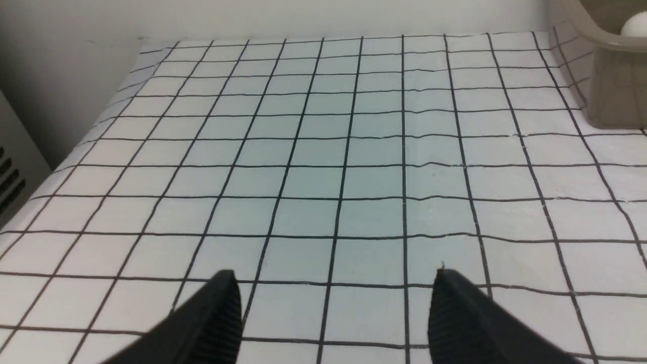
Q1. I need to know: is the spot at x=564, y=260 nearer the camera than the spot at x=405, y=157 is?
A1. Yes

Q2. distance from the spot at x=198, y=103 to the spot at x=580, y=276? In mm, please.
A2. 371 mm

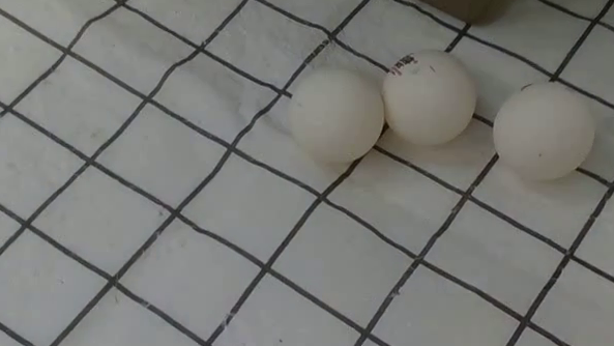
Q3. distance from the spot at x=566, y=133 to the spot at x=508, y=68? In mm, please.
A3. 68 mm

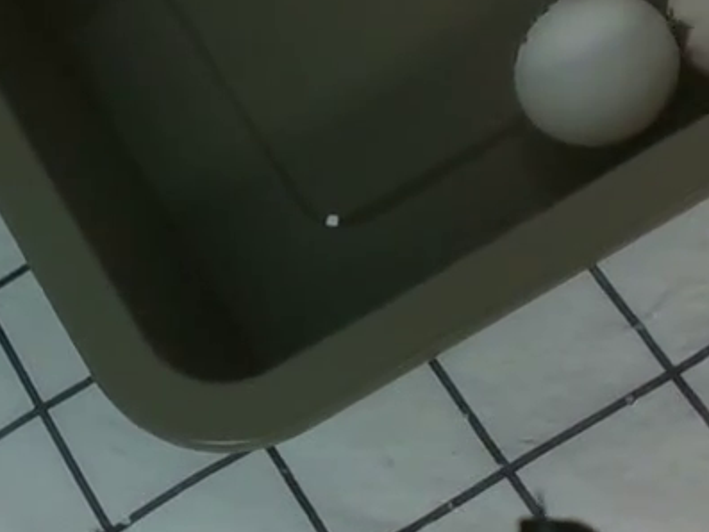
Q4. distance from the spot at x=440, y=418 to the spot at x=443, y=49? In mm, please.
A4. 106 mm

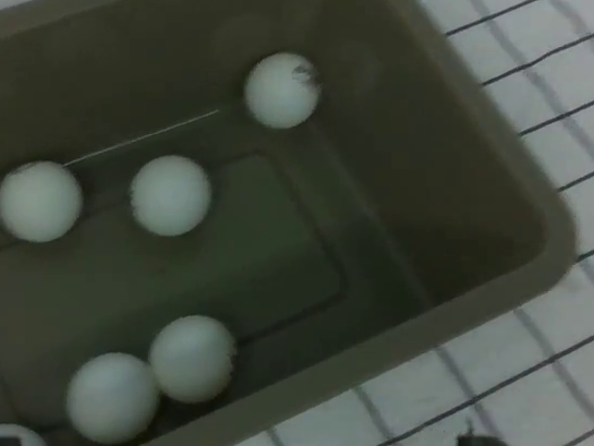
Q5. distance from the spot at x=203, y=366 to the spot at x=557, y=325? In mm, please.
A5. 201 mm

